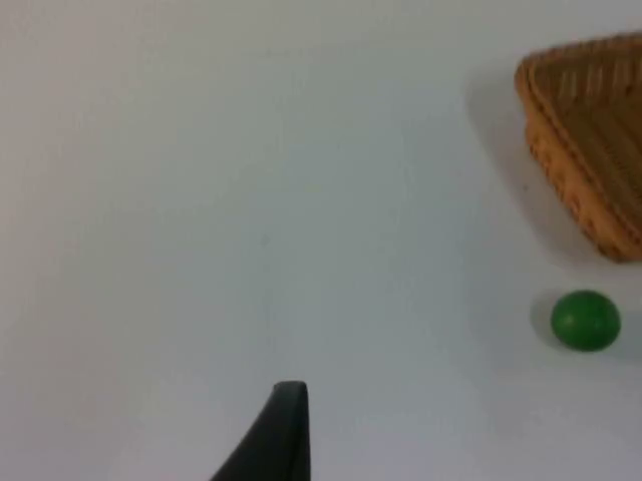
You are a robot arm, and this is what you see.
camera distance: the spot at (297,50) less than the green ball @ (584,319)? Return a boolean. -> False
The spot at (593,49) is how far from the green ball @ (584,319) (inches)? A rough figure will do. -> Just about 9 inches.
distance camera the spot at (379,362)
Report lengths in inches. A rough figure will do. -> Around 16 inches.
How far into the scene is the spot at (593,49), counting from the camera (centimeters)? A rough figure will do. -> Its depth is about 48 centimeters.
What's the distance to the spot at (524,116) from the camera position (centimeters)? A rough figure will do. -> It's roughly 53 centimeters from the lens.
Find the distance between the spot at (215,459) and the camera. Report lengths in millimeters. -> Roughly 384 millimeters from the viewpoint.
